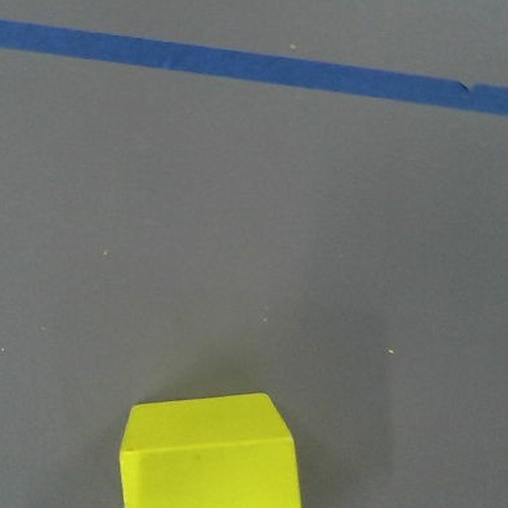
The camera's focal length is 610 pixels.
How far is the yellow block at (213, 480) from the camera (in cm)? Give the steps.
Physical span ≈ 5.0 cm
Opposite edges: (122, 489), (296, 473)
Span in the image = √((296 - 122)² + (489 - 473)²) = 175 px
Distance = focal length × physical span / span in the image = 610 × 5.0 / 175 = 17.4 cm
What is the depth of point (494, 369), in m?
0.219
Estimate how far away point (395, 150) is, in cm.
21.9
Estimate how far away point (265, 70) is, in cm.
21.9
